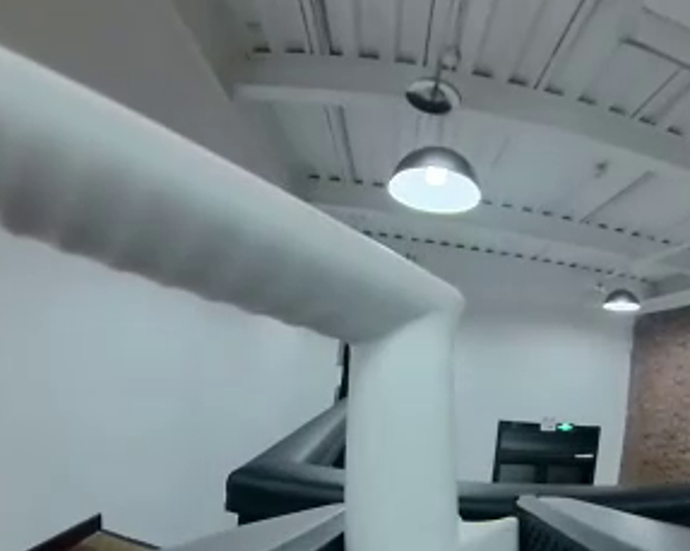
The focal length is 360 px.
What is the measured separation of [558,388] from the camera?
5.199 metres

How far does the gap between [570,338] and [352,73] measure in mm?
5382

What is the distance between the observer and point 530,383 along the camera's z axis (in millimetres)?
5293

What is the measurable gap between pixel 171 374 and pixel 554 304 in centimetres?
566.1

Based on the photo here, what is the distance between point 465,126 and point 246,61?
175.6 centimetres

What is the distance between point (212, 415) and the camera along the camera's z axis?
2876mm

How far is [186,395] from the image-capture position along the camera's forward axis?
250.1cm

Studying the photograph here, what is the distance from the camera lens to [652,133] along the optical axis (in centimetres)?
200.3

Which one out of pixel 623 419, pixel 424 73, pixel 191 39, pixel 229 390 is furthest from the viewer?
pixel 623 419

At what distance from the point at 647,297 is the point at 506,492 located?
709.0 centimetres

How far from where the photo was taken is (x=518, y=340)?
215.20 inches

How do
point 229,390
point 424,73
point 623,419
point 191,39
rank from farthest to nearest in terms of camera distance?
point 623,419, point 229,390, point 424,73, point 191,39

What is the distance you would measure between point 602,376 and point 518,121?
5.253m

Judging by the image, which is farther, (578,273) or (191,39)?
(578,273)

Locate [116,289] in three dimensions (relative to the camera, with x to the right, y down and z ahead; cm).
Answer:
(-118.0, 4.7, 182.5)

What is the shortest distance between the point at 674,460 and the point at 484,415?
314.9 centimetres

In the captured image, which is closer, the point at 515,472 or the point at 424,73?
the point at 424,73

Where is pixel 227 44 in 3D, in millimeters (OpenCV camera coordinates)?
(-822, -1510, 2281)

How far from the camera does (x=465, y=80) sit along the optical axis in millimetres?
2270

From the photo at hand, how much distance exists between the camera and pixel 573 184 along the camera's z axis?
3194mm

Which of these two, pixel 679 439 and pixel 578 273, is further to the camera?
pixel 578 273

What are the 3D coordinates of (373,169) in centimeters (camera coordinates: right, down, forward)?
(28.8, -116.1, 397.7)

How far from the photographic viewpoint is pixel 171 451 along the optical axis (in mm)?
2296
